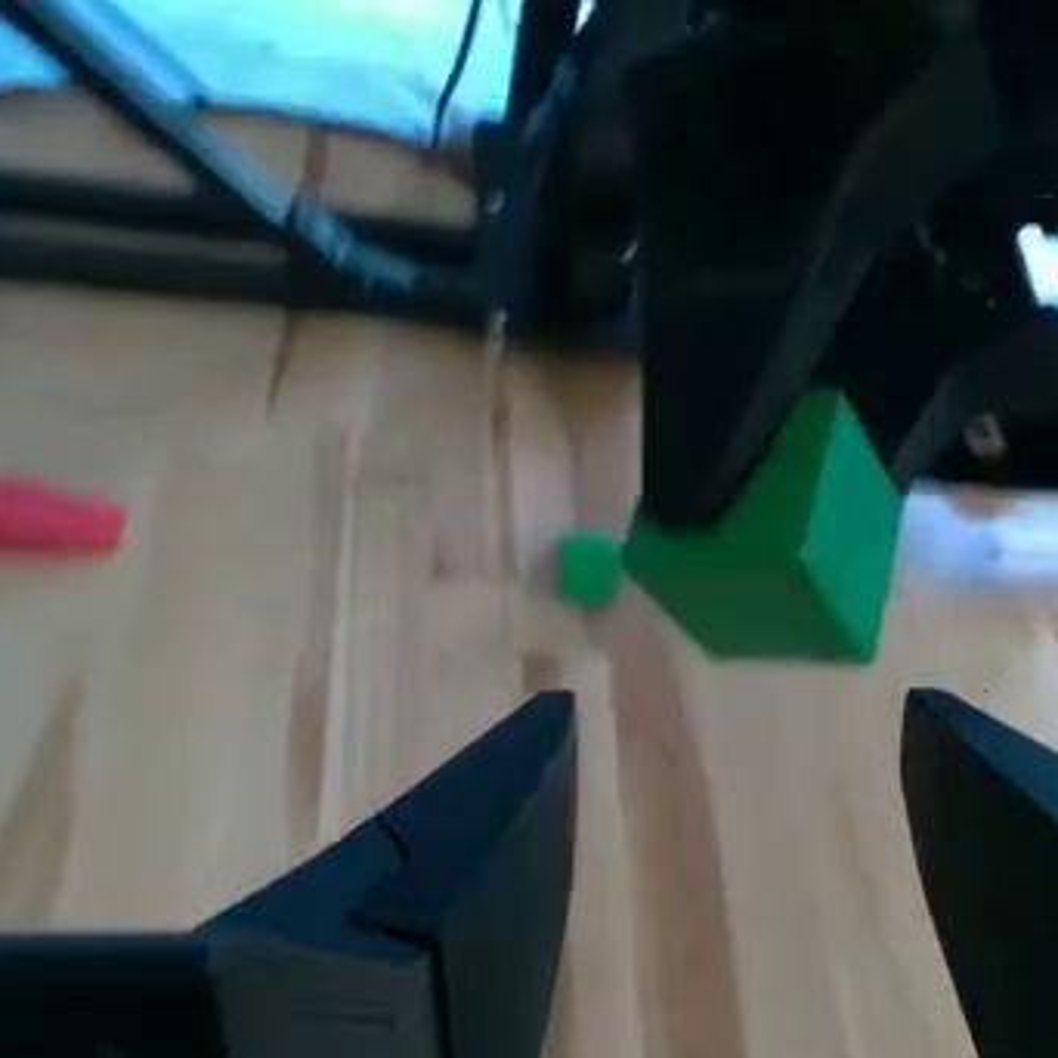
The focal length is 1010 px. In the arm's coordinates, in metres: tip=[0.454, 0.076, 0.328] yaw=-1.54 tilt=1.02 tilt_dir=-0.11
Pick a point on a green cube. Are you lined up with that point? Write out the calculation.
Green cube: at (771, 586)
Where the gripper would land if it went straight down: below the image
Error right in the image ≈ 0.009 m
Error up in the image ≈ 0.030 m
Image right, in the arm's axes = (cos(yaw), sin(yaw)) = (cos(-1.54), sin(-1.54)) = (0.031, -1.000)
Image up, in the arm's axes = (-sin(yaw), cos(yaw)) = (1.000, 0.031)
Move = error right × image right + error up × image up = 0.009 × (0.031, -1.000) + 0.030 × (1.000, 0.031) = (0.030, -0.008) m
New position = tip + move = (0.454, 0.076) + (0.030, -0.008) = (0.484, 0.068) m
Distance to move = √(0.030² + (-0.008)²) = 0.031 m
Lined up (within 0.02 m)? 0.031 ≥ 0.02, so no
